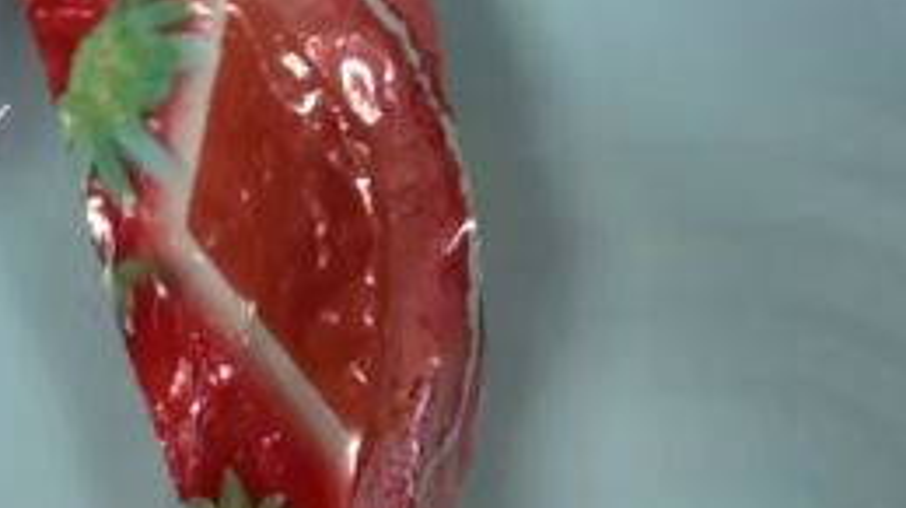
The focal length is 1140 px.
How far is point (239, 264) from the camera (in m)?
0.09
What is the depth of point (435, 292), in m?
0.08
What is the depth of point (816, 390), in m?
0.10
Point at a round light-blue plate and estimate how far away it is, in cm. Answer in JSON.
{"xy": [876, 471], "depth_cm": 10.4}
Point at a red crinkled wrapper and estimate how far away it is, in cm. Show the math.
Position in the image: (281, 296)
Endpoints: (143, 399), (477, 296)
Apparent size = sqrt((477 - 143)**2 + (399 - 296)**2) = 350 px
Real size ~ 2.7 cm
Depth = focal length * real size / apparent size = 1140 * 2.7 / 350 = 8.8 cm
